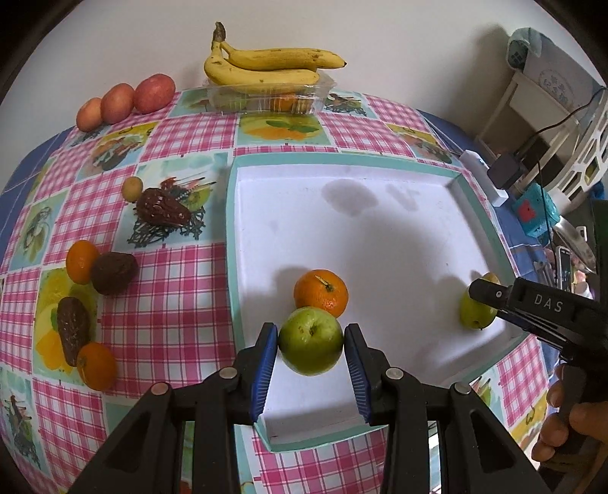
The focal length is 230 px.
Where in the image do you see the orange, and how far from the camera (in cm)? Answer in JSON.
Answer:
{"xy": [321, 292], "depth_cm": 14.5}

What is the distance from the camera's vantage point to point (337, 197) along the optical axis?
0.221 m

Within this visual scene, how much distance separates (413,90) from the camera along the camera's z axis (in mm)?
381

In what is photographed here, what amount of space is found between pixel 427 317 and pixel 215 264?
0.184 meters

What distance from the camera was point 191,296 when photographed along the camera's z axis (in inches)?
6.30

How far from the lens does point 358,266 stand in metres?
0.191

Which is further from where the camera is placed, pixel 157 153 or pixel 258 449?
pixel 157 153

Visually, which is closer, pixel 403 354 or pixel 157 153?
pixel 403 354

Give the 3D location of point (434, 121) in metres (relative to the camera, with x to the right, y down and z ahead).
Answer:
(0.299, -0.346, 0.412)

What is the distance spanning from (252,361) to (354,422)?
10.1cm

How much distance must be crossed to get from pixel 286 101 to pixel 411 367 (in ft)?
1.149

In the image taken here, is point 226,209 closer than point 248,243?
Yes

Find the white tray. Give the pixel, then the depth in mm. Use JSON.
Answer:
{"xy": [380, 228], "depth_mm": 214}

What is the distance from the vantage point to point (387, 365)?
8.1 cm

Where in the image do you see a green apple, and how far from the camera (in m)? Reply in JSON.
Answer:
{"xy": [311, 341], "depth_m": 0.104}

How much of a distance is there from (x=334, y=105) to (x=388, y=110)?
4.75 inches

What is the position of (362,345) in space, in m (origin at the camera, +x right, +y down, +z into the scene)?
(0.023, 0.033, 0.093)

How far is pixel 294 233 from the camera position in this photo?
195 millimetres

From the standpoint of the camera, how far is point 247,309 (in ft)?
0.527

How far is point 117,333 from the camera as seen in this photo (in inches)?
5.24
